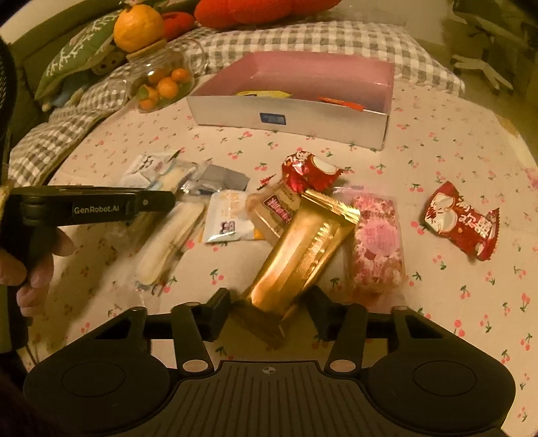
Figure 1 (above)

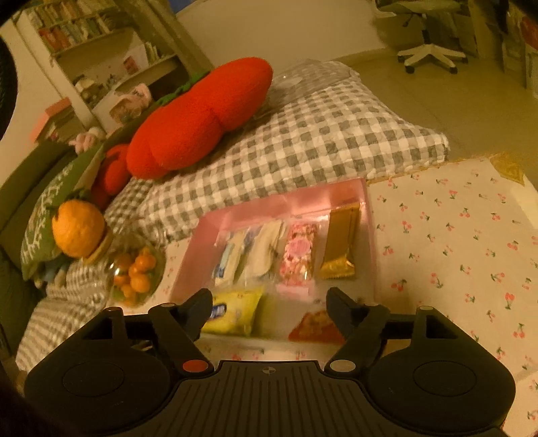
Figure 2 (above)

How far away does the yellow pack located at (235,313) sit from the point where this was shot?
The depth is 26.7 cm.
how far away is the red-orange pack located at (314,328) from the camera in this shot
Depth: 20.0 cm.
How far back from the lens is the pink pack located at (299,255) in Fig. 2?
27.5 cm.
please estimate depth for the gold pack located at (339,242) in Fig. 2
Its depth is about 28.0 cm.
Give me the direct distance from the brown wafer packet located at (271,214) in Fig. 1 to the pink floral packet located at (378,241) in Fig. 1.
approx 7.4 cm
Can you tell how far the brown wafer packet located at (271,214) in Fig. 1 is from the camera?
Roughly 17.3 cm from the viewpoint.
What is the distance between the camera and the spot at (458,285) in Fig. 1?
Roughly 14.7 cm.
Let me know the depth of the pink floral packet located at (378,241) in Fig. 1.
Approximately 15.2 cm.
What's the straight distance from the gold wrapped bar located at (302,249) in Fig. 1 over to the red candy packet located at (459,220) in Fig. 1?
The distance is about 12.6 cm.
